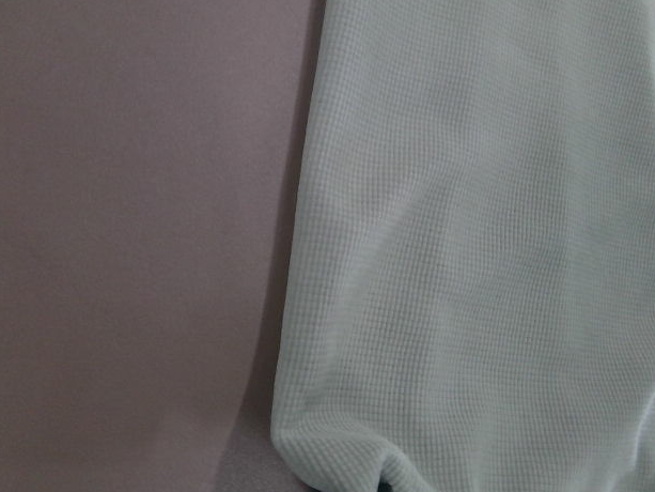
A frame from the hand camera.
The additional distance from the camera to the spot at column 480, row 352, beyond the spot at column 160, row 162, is 4.4 cm.
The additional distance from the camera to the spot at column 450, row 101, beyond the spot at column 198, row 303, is 4.3 cm.
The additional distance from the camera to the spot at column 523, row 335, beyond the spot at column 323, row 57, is 3.2 cm.
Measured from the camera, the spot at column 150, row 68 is 15.8 cm away.
